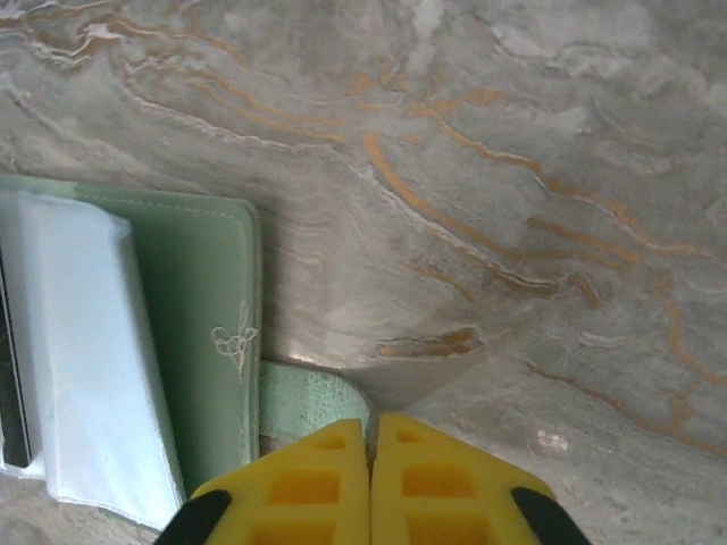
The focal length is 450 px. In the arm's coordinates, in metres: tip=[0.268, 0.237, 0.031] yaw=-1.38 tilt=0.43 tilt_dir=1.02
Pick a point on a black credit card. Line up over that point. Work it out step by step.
Black credit card: pixel (8, 408)
Spot straight below the gripper: (392, 405)
Gap right in the image: about -0.119 m
Gap up in the image: about -0.011 m
Image right, in the arm's axes = (cos(yaw), sin(yaw)) = (cos(-1.38), sin(-1.38)) = (0.190, -0.982)
Image up, in the arm's axes = (-sin(yaw), cos(yaw)) = (0.982, 0.190)
Move = gap right * image right + gap up * image up = -0.119 * (0.190, -0.982) + (-0.011) * (0.982, 0.190) = (-0.033, 0.115) m
Goal = tip + move = (0.268, 0.237) + (-0.033, 0.115) = (0.235, 0.352) m
Distance to move = sqrt((-0.033)^2 + 0.115^2) = 0.120 m
Lined up before the move (within 0.02 m)? 0.120 >= 0.02, so no
